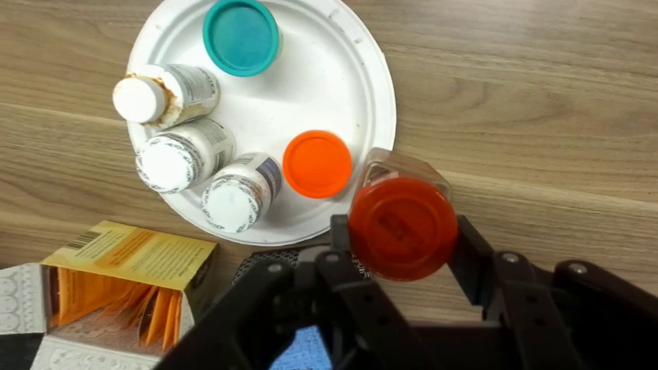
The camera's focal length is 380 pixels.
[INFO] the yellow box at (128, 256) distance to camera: 0.309m.
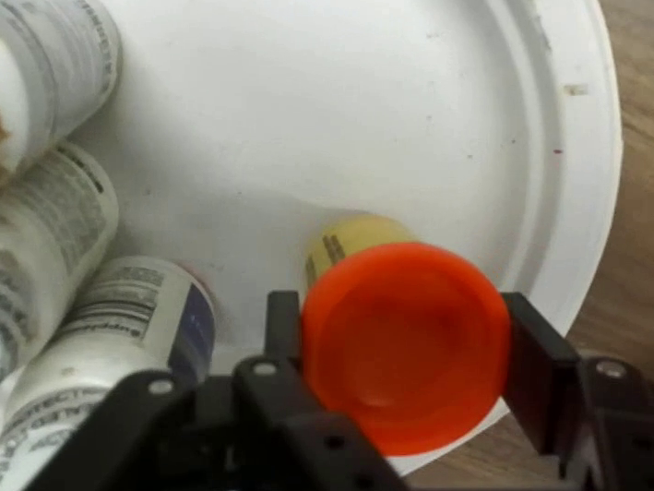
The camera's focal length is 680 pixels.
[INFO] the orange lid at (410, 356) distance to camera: 0.157m.
